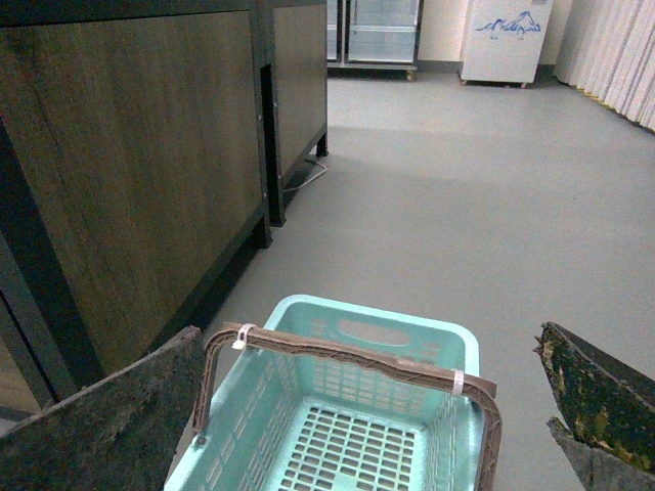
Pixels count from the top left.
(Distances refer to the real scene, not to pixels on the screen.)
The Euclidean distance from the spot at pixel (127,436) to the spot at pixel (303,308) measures 539 mm.
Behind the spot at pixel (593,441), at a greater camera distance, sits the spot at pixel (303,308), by 525 mm.
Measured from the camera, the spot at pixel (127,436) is 70 mm away.
